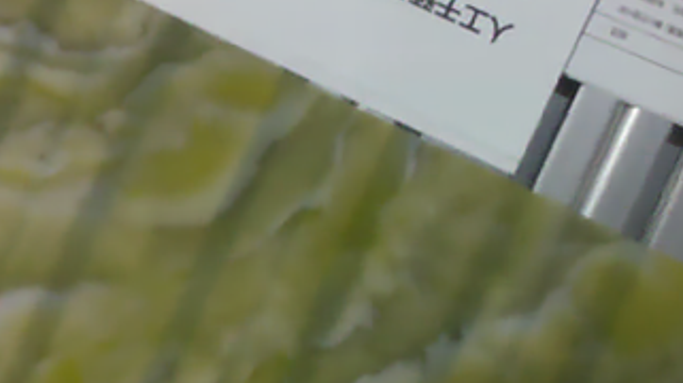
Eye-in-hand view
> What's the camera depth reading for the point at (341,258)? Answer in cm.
30.4cm.
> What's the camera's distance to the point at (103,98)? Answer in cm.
30.7cm.
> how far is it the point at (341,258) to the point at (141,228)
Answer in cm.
6.4cm.
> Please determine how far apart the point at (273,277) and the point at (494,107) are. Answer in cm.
8.8cm.
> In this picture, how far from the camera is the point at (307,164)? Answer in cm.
30.4cm.
